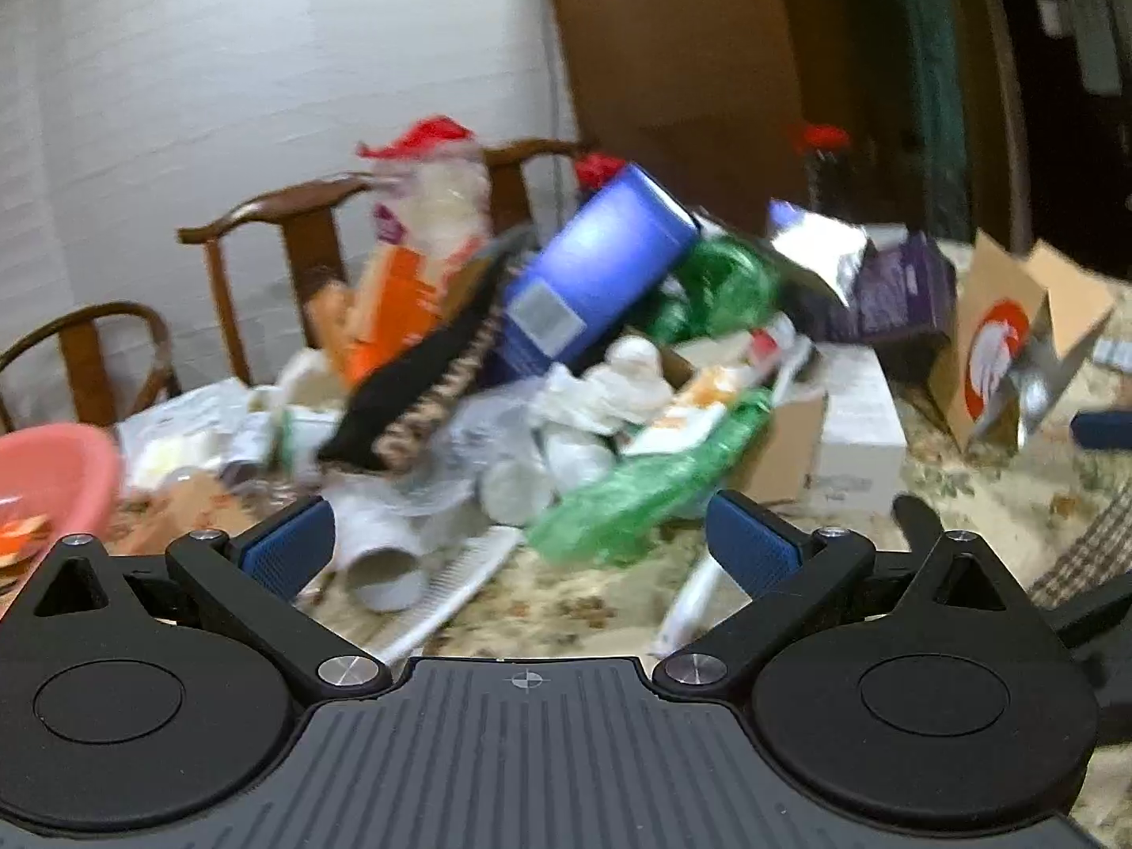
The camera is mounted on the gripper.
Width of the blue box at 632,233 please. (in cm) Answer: 6.2
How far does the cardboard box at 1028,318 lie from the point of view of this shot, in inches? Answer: 8.2
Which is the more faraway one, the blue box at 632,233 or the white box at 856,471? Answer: blue box
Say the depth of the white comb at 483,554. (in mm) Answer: 263
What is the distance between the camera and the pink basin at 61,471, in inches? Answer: 10.3
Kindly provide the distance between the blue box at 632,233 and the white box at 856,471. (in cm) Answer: 18.3
